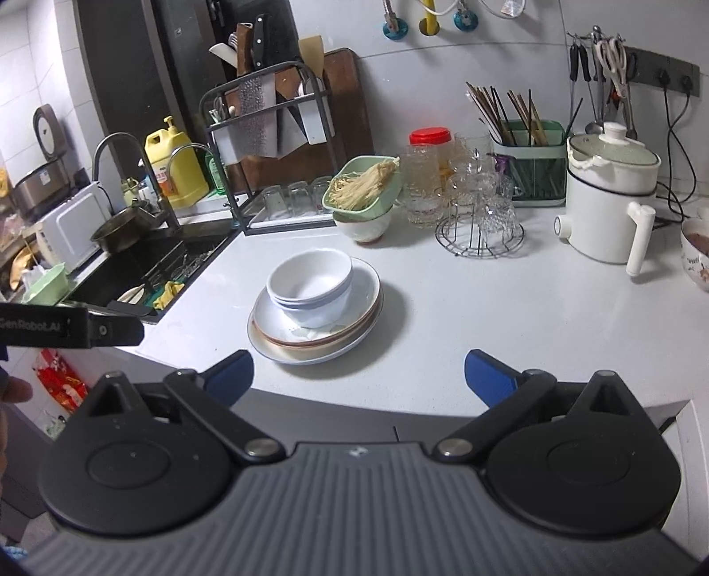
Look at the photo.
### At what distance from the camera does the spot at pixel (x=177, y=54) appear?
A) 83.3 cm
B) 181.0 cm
A

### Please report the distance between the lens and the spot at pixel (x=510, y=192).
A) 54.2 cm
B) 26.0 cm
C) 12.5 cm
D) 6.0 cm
A

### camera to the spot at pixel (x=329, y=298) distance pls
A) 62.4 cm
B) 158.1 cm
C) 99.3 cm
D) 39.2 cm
D

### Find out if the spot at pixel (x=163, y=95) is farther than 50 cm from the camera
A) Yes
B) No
A

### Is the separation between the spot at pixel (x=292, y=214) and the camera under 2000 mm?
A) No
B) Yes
B

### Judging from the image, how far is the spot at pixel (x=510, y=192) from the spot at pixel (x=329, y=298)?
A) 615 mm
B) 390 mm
B

